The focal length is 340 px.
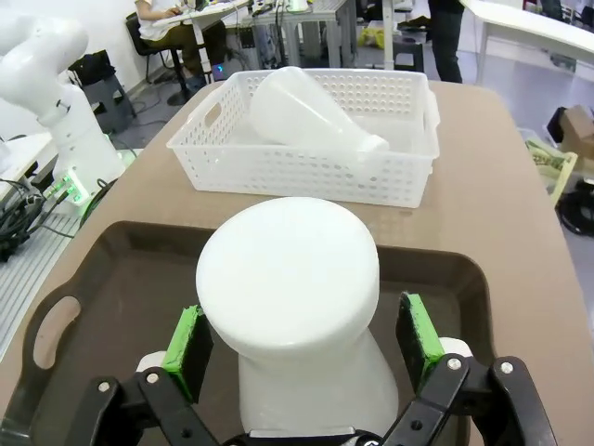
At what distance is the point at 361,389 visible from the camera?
109 millimetres

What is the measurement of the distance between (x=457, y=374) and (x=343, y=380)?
3.6cm

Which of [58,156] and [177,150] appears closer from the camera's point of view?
[177,150]

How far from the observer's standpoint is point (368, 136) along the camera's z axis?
348mm

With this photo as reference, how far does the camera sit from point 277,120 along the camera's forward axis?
383 millimetres

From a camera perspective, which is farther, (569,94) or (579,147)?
(569,94)

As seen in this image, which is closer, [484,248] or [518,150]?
[484,248]

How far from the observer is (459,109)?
0.473 metres

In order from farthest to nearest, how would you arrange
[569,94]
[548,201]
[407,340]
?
1. [569,94]
2. [548,201]
3. [407,340]

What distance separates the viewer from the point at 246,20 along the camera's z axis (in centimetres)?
182.4

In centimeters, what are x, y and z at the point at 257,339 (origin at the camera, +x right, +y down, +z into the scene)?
(-0.9, 2.5, 7.5)

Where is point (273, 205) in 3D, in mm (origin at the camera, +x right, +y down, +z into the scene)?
(-8, -8, 104)

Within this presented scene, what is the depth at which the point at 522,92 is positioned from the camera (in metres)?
2.301

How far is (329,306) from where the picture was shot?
0.079 metres

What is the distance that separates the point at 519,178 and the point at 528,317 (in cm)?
19.2

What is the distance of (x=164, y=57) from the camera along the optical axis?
11.122 feet

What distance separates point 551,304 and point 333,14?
6.493ft

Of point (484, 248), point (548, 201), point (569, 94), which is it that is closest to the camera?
point (484, 248)

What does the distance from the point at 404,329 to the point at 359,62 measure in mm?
3231

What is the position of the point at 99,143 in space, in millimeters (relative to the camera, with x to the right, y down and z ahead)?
(-437, -193, 635)

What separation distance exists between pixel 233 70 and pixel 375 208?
2997mm

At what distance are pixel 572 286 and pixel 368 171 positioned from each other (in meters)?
0.232

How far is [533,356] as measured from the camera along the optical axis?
0.689 ft
